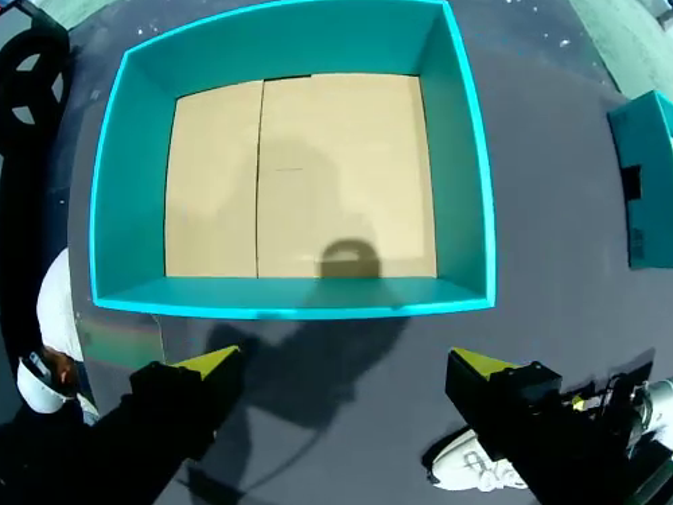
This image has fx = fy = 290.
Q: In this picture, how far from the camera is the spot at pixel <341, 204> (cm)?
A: 32.9 centimetres
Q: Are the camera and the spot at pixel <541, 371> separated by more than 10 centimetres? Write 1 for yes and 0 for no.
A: 0
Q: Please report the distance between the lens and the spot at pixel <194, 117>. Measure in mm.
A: 337 millimetres
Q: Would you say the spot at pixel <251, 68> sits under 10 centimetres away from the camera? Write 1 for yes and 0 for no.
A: 0
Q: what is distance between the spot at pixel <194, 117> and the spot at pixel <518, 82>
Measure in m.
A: 0.484 metres
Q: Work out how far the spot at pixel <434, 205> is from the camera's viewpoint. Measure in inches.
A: 12.5 inches
